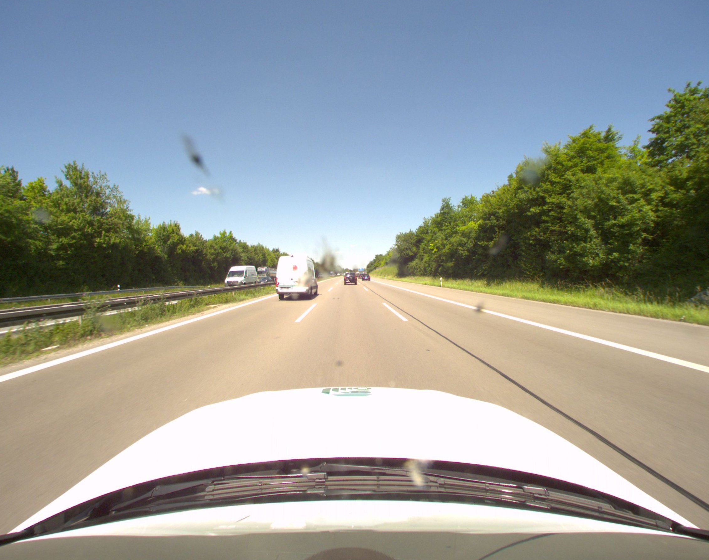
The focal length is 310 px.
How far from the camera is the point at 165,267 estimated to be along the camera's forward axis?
47.7 m

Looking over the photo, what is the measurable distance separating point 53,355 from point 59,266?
34.7m

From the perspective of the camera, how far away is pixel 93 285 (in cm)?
3468

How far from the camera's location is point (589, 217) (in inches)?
676

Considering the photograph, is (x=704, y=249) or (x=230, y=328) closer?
(x=230, y=328)

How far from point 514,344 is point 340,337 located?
376 cm

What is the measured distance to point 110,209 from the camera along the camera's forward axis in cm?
3964

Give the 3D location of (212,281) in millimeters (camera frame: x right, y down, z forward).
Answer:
(-30332, 309, 63847)

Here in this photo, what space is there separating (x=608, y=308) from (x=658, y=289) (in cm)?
362

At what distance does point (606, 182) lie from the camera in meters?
16.5

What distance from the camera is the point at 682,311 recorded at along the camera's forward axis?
10.0 m

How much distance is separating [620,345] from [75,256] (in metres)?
45.4

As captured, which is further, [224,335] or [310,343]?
[224,335]

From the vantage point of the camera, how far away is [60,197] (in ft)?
102

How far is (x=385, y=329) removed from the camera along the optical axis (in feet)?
27.4

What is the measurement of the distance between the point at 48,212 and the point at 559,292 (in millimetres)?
45131

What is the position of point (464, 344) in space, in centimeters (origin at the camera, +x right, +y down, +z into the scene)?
(227, 133, 651)

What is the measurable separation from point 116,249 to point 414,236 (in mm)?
51385

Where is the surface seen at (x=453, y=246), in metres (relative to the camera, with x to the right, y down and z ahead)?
(11.97, -4.00, 37.57)

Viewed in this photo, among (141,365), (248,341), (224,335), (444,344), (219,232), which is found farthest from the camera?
(219,232)

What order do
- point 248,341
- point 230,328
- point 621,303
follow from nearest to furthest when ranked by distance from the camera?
point 248,341
point 230,328
point 621,303

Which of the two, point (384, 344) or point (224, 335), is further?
point (224, 335)

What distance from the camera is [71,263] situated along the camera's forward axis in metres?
31.4
